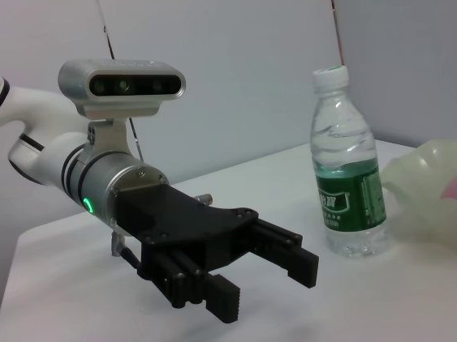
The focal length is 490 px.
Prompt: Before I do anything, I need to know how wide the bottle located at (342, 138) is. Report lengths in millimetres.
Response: It measures about 57 mm.

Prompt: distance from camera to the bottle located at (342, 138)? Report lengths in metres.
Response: It's 0.443 m away.

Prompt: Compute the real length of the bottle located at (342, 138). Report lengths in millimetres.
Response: Roughly 177 mm at its longest.

